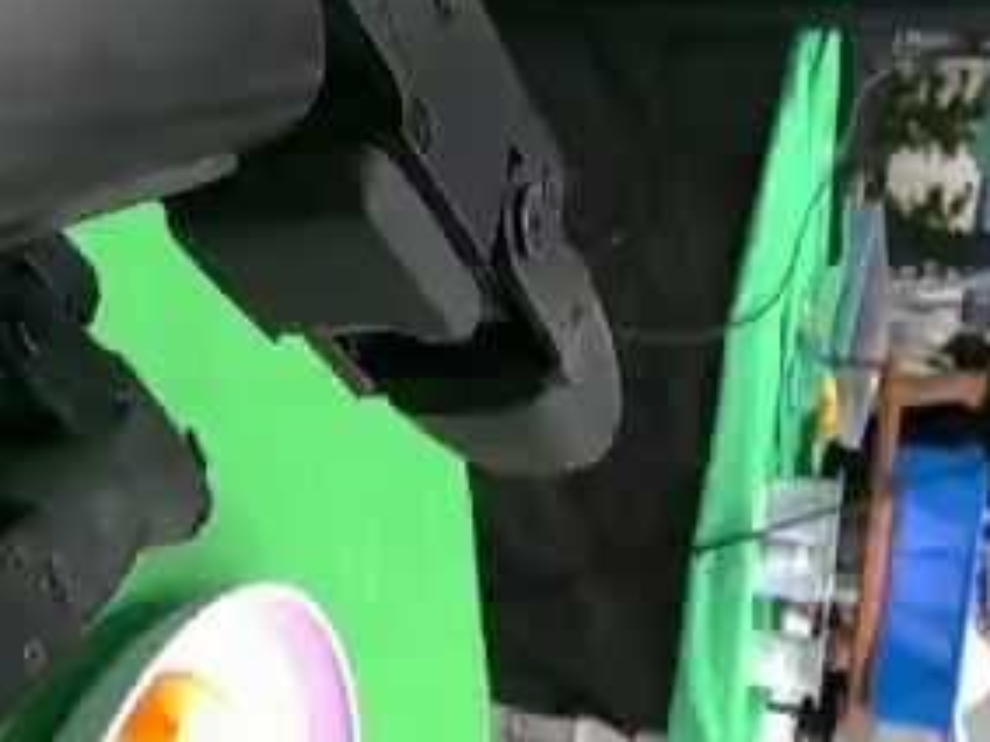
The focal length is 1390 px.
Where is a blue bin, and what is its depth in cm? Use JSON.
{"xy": [942, 491], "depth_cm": 118.3}
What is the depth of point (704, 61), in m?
0.915
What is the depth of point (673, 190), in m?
0.963
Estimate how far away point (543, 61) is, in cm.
95.2
